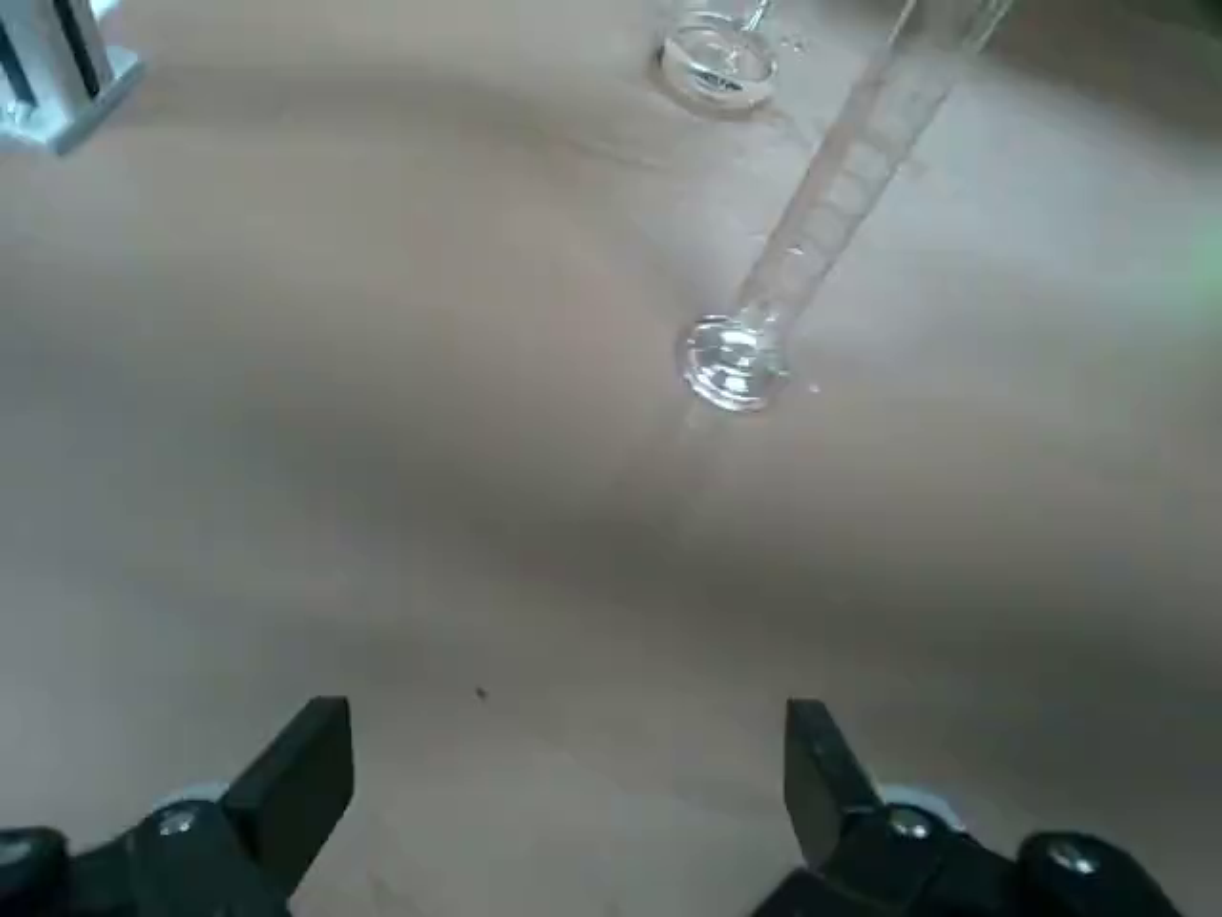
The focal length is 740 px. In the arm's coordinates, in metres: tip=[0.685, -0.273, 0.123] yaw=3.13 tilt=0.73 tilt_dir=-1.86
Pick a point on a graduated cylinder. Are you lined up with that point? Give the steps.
Graduated cylinder: pixel (841, 201)
Spot straight below the gripper: (513, 800)
Error right in the picture ≈ 0.107 m
Error up in the picture ≈ 0.213 m
Picture right, in the arm's axes = (cos(yaw), sin(yaw)) = (cos(3.13), sin(3.13)) = (-1.000, 0.012)
Picture up, in the arm's axes = (-sin(yaw), cos(yaw)) = (-0.012, -1.000)
Move = error right × picture right + error up × picture up = 0.107 × (-1.000, 0.012) + 0.213 × (-0.012, -1.000) = (-0.110, -0.212) m
Goal = tip + move = (0.685, -0.273) + (-0.110, -0.212) = (0.575, -0.485) m
Length of the move = √((-0.110)² + (-0.212)²) = 0.239 m
Lined up (within 0.02 m)? 0.239 ≥ 0.02, so no
